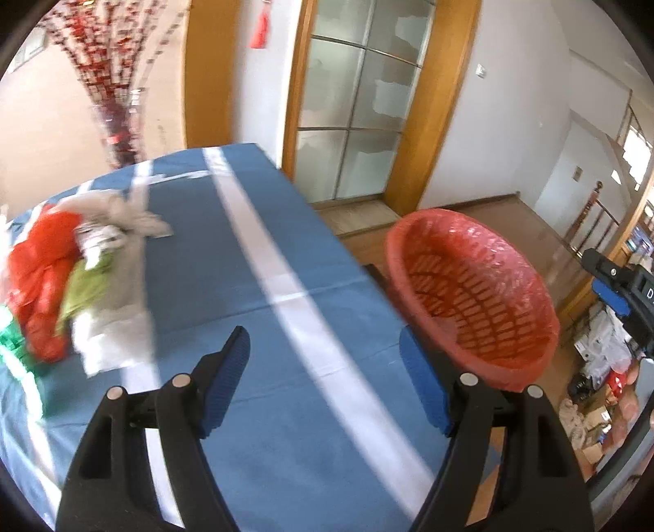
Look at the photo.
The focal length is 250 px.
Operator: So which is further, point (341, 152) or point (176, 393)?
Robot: point (341, 152)
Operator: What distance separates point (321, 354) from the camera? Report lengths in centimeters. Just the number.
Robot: 16.9
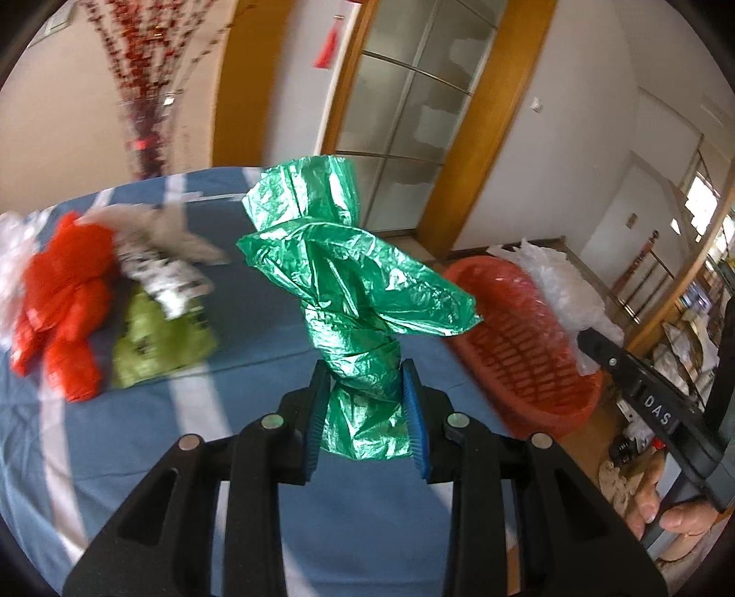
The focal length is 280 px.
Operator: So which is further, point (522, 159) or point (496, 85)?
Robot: point (522, 159)
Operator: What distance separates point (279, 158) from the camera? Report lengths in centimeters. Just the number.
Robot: 80.2
